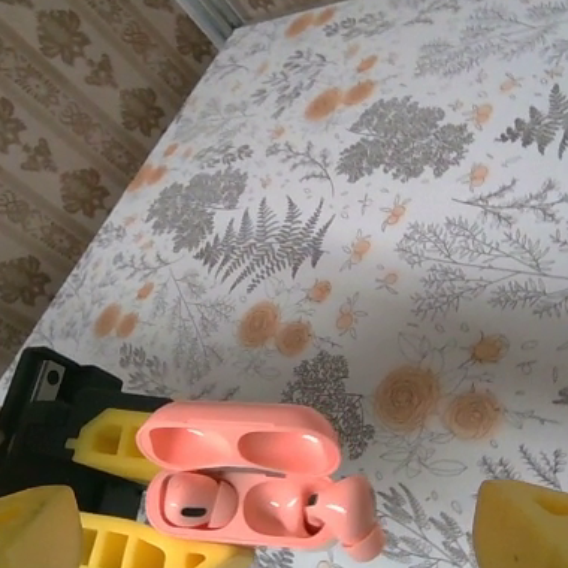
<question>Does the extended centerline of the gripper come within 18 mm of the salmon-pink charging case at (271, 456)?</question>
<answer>no</answer>
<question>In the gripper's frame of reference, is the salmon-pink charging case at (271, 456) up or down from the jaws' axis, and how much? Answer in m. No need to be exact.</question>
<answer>0.04 m down</answer>
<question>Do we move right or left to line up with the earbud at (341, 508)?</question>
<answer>right</answer>
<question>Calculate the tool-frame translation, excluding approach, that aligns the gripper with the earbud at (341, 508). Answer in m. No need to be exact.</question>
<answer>0.02 m right, then 0.04 m down</answer>
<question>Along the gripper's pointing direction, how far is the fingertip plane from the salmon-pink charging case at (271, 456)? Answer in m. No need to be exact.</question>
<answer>0.06 m</answer>
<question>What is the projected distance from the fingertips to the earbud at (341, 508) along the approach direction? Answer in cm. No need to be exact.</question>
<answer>4 cm</answer>
